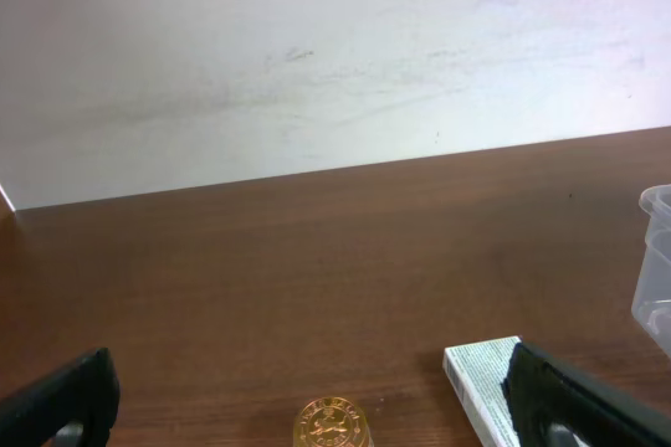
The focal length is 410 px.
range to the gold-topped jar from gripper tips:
131 mm
